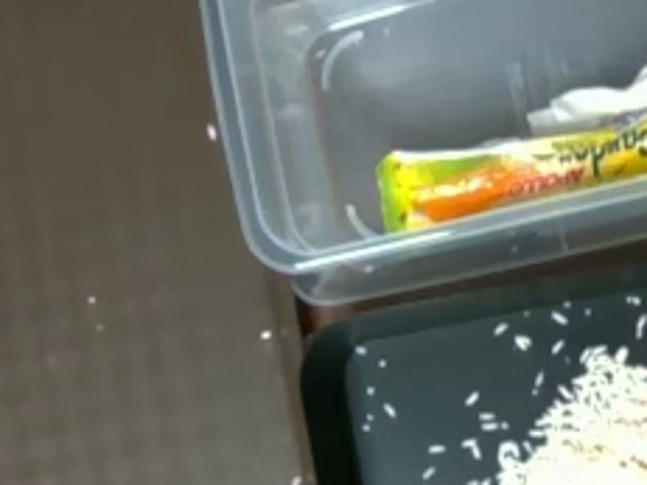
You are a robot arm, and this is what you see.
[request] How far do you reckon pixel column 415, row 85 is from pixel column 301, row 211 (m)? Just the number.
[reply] 0.091
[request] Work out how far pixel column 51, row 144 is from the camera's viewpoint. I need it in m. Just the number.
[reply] 0.445
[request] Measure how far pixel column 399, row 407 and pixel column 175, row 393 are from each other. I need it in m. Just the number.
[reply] 0.101
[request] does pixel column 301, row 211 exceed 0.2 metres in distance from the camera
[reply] Yes
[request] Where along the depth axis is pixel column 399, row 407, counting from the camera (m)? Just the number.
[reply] 0.388
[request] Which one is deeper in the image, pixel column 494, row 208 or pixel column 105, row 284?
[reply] pixel column 105, row 284
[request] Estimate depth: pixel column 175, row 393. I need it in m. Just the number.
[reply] 0.414
